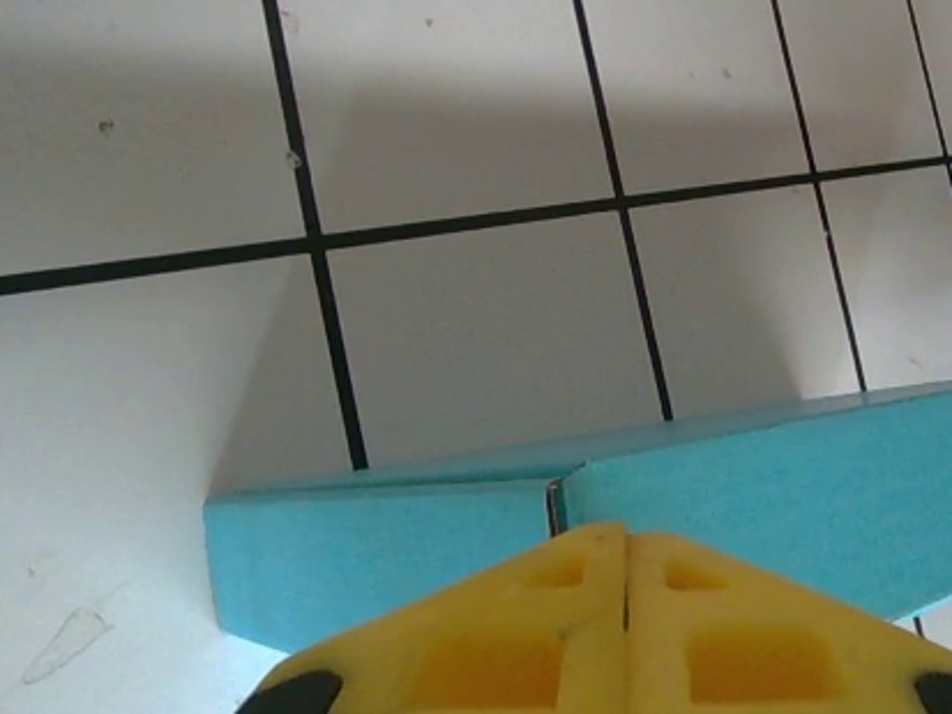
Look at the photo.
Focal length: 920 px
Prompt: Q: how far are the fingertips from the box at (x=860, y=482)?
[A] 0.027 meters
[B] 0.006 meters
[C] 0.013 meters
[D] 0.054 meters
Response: D

